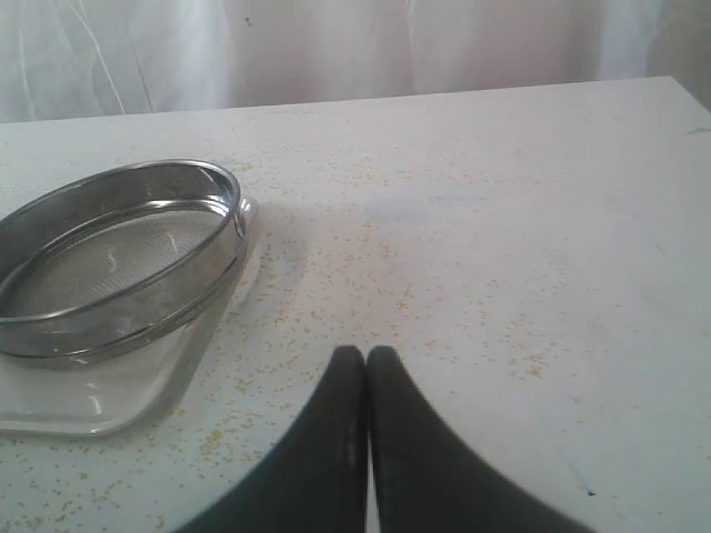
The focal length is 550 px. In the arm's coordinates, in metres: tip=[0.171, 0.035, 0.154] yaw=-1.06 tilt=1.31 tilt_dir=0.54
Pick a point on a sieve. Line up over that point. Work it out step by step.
Sieve: at (122, 254)
Going straight down, the gripper lands: below the image
Offset right in the image ≈ -0.213 m
Offset up in the image ≈ 0.297 m
Image right, in the arm's axes = (cos(yaw), sin(yaw)) = (cos(-1.06), sin(-1.06)) = (0.489, -0.872)
Image up, in the arm's axes = (-sin(yaw), cos(yaw)) = (0.872, 0.489)
Move = offset right × image right + offset up × image up = -0.213 × (0.489, -0.872) + 0.297 × (0.872, 0.489) = (0.155, 0.331) m
New position = tip + move = (0.171, 0.035) + (0.155, 0.331) = (0.326, 0.366) m
Distance to move = √(0.155² + 0.331²) = 0.365 m
Already lined up (within 0.02 m)? 0.365 ≥ 0.02, so no
